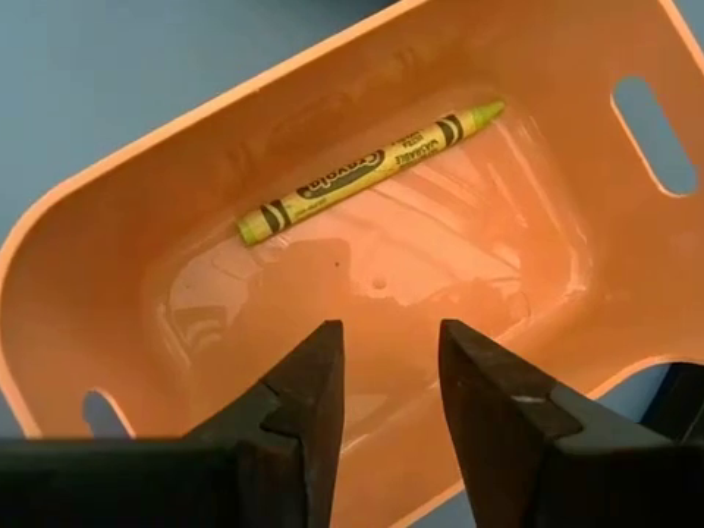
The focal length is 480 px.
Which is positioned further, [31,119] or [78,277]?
[31,119]

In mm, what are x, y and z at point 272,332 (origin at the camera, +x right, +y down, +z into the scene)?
(-25, 21, 150)

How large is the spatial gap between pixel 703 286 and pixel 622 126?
0.047m

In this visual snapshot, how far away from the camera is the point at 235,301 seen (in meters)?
0.148

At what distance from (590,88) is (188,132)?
0.106 meters

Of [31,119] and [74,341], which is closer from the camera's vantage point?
[74,341]

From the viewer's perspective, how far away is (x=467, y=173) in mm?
157

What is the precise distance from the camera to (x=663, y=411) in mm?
166

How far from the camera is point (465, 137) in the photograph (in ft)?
0.498

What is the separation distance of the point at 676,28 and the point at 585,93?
0.096ft

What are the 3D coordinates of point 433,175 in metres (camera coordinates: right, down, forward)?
(0.026, -0.029, 0.155)

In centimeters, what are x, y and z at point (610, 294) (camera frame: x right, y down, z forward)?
(8.3, 1.0, 15.4)

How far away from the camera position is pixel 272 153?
4.79 inches

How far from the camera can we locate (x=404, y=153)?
0.147 meters

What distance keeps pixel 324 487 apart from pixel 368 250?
0.283ft

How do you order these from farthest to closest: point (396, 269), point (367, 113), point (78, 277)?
point (396, 269) > point (367, 113) > point (78, 277)

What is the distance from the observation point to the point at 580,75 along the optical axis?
0.129m

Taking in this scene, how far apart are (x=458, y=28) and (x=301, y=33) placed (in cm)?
5.9

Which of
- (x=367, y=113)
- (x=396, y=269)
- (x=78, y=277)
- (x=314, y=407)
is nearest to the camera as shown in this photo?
(x=314, y=407)

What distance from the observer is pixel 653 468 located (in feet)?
0.135

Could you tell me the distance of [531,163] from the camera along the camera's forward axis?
0.519 ft

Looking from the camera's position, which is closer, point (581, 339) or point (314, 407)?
point (314, 407)

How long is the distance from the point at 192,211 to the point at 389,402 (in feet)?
0.278
